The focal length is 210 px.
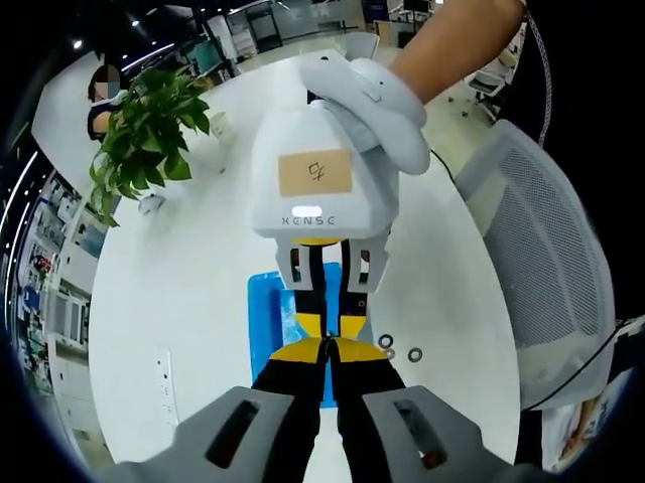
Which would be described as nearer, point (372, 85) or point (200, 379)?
point (372, 85)

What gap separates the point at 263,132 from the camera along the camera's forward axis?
7.3 centimetres

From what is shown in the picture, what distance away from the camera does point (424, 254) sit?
28.5 centimetres

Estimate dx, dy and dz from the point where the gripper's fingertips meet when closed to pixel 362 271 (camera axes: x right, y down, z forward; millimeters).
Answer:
(22, -37, 37)

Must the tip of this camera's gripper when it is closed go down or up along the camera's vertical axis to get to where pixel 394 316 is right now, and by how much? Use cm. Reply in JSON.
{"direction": "down", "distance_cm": 3.8}

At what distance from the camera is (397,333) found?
9.61 inches

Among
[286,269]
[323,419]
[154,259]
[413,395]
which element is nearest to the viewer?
[413,395]

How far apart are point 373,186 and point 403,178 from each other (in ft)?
1.06

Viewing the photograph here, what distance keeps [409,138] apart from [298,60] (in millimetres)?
1369

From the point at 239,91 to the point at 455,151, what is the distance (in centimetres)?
150.4

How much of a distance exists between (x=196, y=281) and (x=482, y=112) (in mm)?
2694

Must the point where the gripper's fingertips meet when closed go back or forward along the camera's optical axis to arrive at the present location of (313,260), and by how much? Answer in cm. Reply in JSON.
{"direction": "forward", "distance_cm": 4.2}

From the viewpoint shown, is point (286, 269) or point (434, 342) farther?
point (434, 342)

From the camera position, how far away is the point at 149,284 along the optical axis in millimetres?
360

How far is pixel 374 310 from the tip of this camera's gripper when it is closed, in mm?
163

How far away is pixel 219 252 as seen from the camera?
0.36 metres

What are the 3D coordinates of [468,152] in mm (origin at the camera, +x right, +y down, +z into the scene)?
(1100, -699, 1283)

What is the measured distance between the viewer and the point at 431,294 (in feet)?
0.84

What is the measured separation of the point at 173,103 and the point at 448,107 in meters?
2.33

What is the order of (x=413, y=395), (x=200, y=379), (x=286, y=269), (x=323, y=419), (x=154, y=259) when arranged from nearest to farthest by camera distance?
1. (x=413, y=395)
2. (x=286, y=269)
3. (x=323, y=419)
4. (x=200, y=379)
5. (x=154, y=259)

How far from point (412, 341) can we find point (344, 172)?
24.7cm

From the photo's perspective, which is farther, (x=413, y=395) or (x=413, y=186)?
(x=413, y=186)

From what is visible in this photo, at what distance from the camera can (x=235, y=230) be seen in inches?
14.61

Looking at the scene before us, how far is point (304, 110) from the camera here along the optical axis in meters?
0.07

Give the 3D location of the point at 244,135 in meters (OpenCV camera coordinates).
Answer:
(-0.243, -0.315, 0.537)

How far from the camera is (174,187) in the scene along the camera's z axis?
1.623 ft

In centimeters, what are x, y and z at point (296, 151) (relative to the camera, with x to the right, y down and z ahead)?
(-1.0, -3.1, 6.9)
